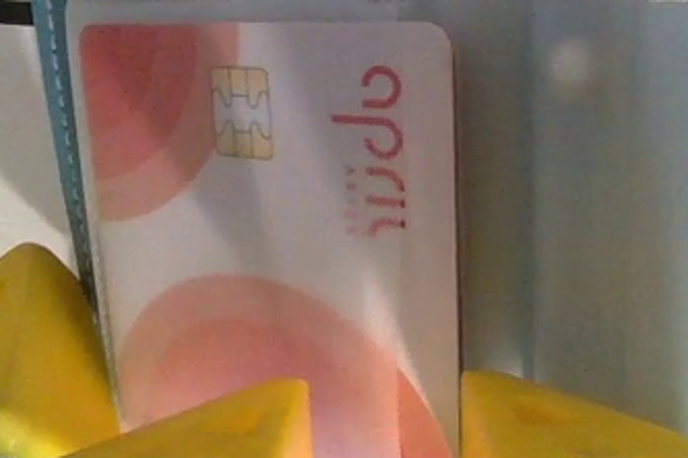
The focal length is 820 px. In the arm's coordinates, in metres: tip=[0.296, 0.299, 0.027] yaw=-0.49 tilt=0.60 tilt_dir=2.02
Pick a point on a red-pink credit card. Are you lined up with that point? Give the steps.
Red-pink credit card: at (282, 190)
Where the gripper would land if it went straight down: (399, 402)
Error right in the image: about -0.013 m
Error up in the image: about 0.025 m
Image right, in the arm's axes = (cos(yaw), sin(yaw)) = (cos(-0.49), sin(-0.49)) = (0.882, -0.471)
Image up, in the arm's axes = (-sin(yaw), cos(yaw)) = (0.471, 0.882)
Move = error right * image right + error up * image up = -0.013 * (0.882, -0.471) + 0.025 * (0.471, 0.882) = (0.000, 0.028) m
Goal = tip + move = (0.296, 0.299) + (0.000, 0.028) = (0.296, 0.327) m
Length of the move = sqrt(0.000^2 + 0.028^2) = 0.028 m
Lined up (within 0.02 m)? 0.028 >= 0.02, so no
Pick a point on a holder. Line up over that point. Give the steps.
Holder: at (600, 172)
Where the gripper would land if it went straight down: (399, 402)
Error right in the image: about 0.022 m
Error up in the image: about 0.029 m
Image right, in the arm's axes = (cos(yaw), sin(yaw)) = (cos(-0.49), sin(-0.49)) = (0.882, -0.471)
Image up, in the arm's axes = (-sin(yaw), cos(yaw)) = (0.471, 0.882)
Move = error right * image right + error up * image up = 0.022 * (0.882, -0.471) + 0.029 * (0.471, 0.882) = (0.033, 0.015) m
Goal = tip + move = (0.296, 0.299) + (0.033, 0.015) = (0.329, 0.314) m
Length of the move = sqrt(0.033^2 + 0.015^2) = 0.036 m
Lined up already (within 0.02 m)? 0.036 >= 0.02, so no
